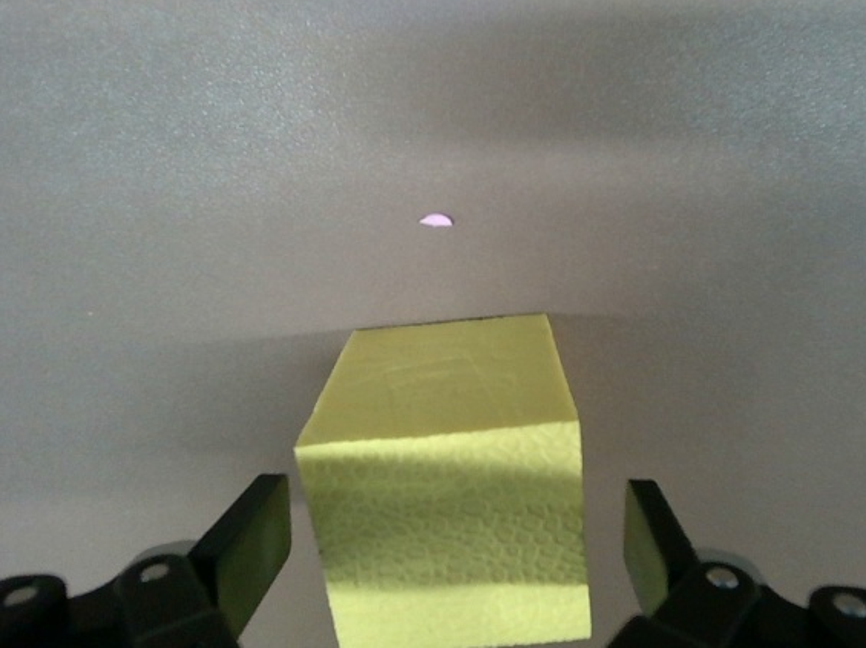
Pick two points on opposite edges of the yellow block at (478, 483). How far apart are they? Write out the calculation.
Physical span: about 5.9 cm
Edge pixels: (307, 498), (581, 475)
Apparent span = sqrt((581 - 307)^2 + (498 - 475)^2) = 275 px
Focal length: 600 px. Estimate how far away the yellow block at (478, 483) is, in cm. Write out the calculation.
Distance from the camera = focal length * physical span / apparent span = 600 * 5.9 / 275 = 12.9 cm
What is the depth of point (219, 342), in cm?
18.3
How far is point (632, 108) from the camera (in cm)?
16.6
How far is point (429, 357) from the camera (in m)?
0.16
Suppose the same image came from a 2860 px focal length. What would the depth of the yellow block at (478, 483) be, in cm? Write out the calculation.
Distance from the camera = focal length * physical span / apparent span = 2860 * 5.9 / 275 = 61.4 cm
